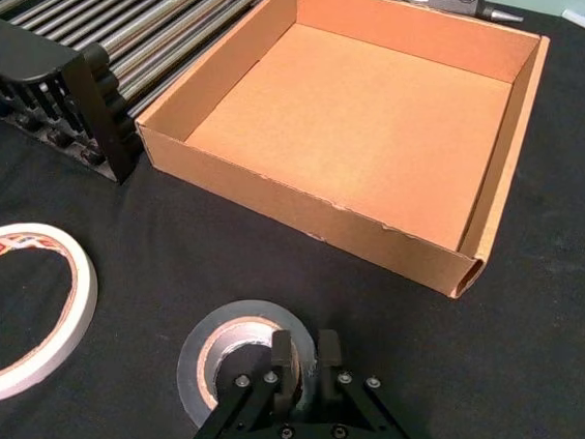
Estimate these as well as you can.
Given 17 inches, is the brown box @ (x=298, y=218) nearer the camera than that? Answer yes or no.

yes

So how far away from us is the silver tape @ (x=225, y=352) in this picture? In inches, please. Roughly is fine. Say it as you would aloud.

seven inches

Tell me the distance from the viewpoint to the white tape @ (x=30, y=304). In inches, please. Roughly is fine. Say it as you would aloud.

eight inches

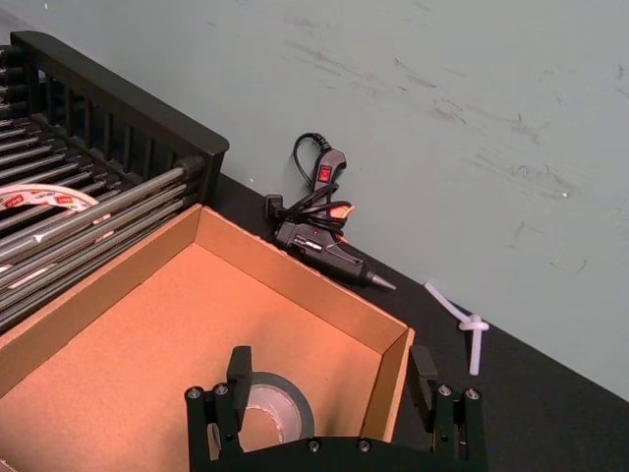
Given 22 inches, is the roll @ (x=276, y=408) nearer the camera than that? Answer yes or no.

yes

So how far away from us is the spot at (x=85, y=261) in this picture? In inches, please. Roughly is fine. Say it as you would aloud.

nine inches

Tell me the distance from the viewpoint to the spot at (x=403, y=208). In inches, please. Roughly is fine. Say it as you would aloud.

fifteen inches

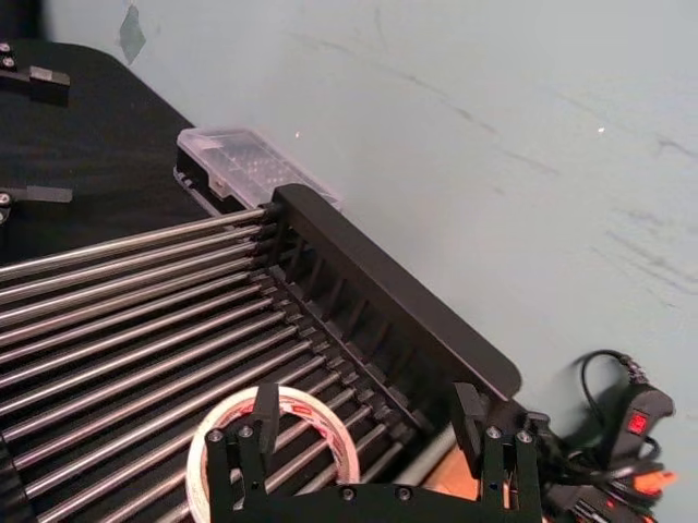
Given 5 inches, is the spot at (x=75, y=409) nearer the camera than that? Answer yes or no.

no

So how far away from us is the spot at (x=108, y=398) in this picture? In inches, please. Roughly is fine. Say it as you would aloud.

ten inches

Tell me the distance from the viewpoint to the spot at (x=205, y=233). In inches, please. Roughly is fine. Say it as you would aloud.

eleven inches

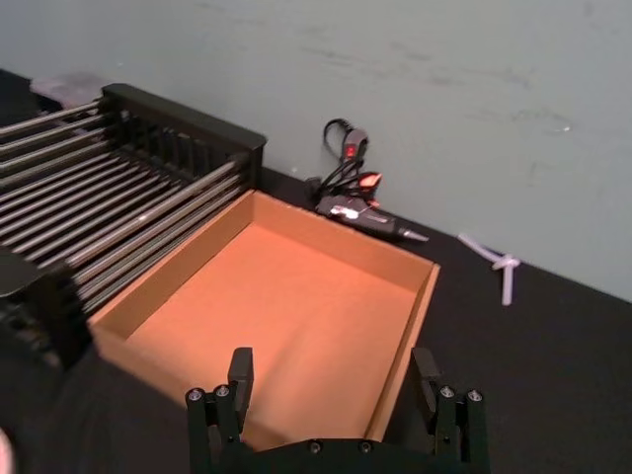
Given 13 inches, is the spot at (x=19, y=45) nearer the camera than that? Answer yes or no.

no

So how far away from us is the brown box @ (x=295, y=212) in this picture? In inches, please. Roughly is fine. Say it as you would aloud.

fifteen inches

Tell me the distance from the viewpoint to the spot at (x=299, y=67). In inches, please. Roughly is fine. Say it as you would aloud.

seventeen inches

